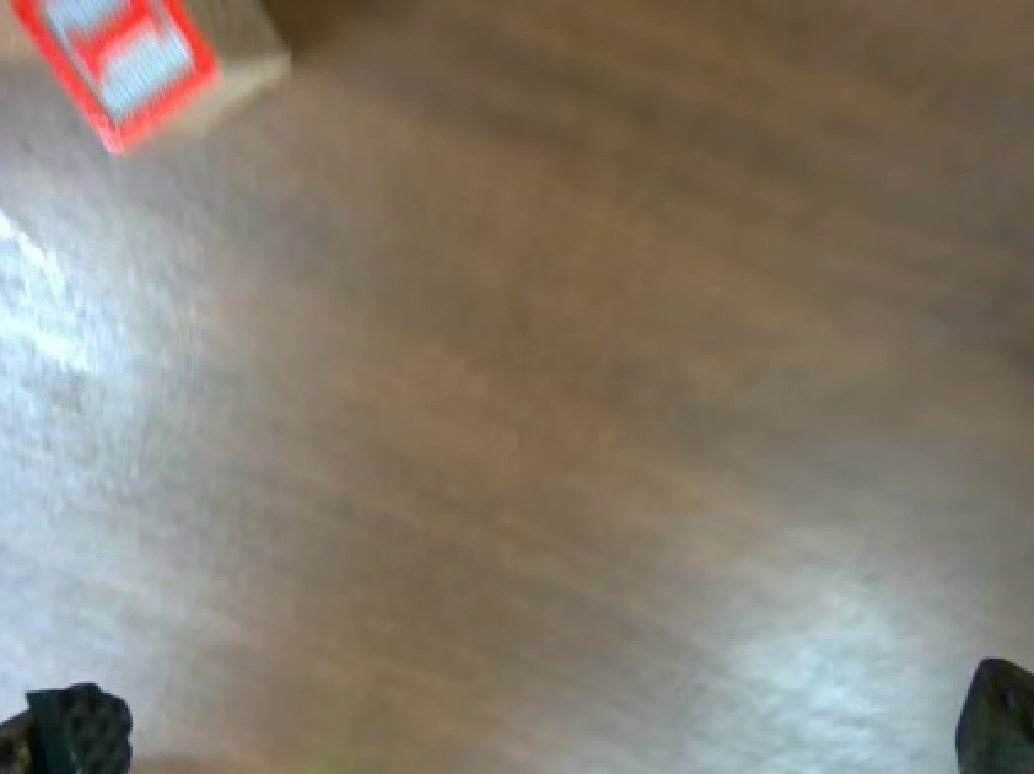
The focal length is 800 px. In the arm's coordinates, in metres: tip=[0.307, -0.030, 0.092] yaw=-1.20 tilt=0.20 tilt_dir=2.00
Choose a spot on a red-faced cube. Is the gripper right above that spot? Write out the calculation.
Red-faced cube: at (136, 60)
Going straight down, the gripper lands at: (603, 392)
Gap right in the picture ≈ -0.082 m
Gap up in the picture ≈ 0.070 m
Picture right, in the arm's axes = (cos(yaw), sin(yaw)) = (cos(-1.20), sin(-1.20)) = (0.362, -0.932)
Picture up, in the arm's axes = (-sin(yaw), cos(yaw)) = (0.932, 0.362)
Move = gap right × picture right + gap up × picture up = -0.082 × (0.362, -0.932) + 0.070 × (0.932, 0.362) = (0.036, 0.102) m
Target = tip + move = (0.307, -0.030) + (0.036, 0.102) = (0.343, 0.072) m
Distance to move = √(0.036² + 0.102²) = 0.108 m
Lined up (within 0.02 m)? 0.108 ≥ 0.02, so no
